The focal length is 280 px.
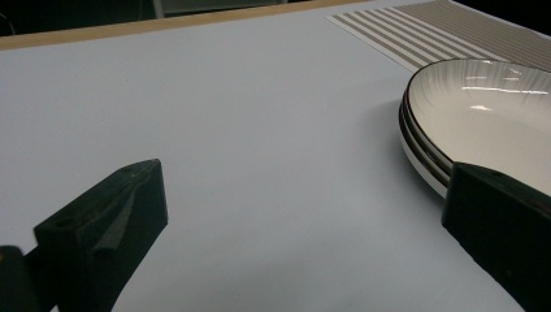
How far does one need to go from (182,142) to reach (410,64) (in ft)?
0.963

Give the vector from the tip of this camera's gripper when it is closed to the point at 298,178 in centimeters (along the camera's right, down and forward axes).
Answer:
(0.7, 0.9, 10.0)

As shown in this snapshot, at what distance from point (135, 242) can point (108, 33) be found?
39.0 cm

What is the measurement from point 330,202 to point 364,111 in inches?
4.77

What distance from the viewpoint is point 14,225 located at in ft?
0.555

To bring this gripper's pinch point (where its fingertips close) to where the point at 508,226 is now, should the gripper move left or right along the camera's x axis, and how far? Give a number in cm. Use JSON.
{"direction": "right", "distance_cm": 4.6}

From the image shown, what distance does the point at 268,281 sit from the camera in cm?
15.9

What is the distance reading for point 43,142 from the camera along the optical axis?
0.219m

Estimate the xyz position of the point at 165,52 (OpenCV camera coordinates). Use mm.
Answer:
(-131, -124, 335)

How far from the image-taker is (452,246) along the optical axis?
18.3 centimetres

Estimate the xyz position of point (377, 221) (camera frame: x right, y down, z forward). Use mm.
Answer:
(69, 45, 192)

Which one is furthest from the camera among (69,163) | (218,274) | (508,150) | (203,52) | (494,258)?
(203,52)

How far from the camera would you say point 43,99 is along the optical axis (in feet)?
0.844

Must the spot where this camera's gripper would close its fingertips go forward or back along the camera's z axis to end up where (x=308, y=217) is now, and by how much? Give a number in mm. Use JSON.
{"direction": "forward", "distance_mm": 76}

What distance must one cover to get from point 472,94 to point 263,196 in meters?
0.229

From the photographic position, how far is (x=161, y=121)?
24.8cm

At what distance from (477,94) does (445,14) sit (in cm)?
30.9

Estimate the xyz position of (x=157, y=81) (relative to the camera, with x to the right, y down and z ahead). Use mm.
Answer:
(-122, -78, 292)

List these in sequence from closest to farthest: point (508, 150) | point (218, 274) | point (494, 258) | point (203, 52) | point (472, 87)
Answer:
point (494, 258) → point (218, 274) → point (508, 150) → point (472, 87) → point (203, 52)

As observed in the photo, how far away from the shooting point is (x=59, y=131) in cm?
22.8

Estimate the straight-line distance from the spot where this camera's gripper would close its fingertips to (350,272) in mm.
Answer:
88

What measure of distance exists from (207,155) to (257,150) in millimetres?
41

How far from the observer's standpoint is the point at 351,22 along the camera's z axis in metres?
0.436

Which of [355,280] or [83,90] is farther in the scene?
[83,90]

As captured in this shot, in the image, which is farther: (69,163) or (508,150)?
(508,150)

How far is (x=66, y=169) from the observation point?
0.202 m

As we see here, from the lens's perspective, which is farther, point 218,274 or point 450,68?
point 450,68
